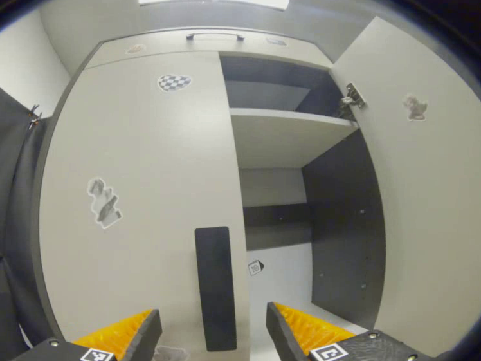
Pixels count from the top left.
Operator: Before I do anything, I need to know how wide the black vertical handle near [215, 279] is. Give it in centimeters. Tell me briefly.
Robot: Something like 3.0 cm.
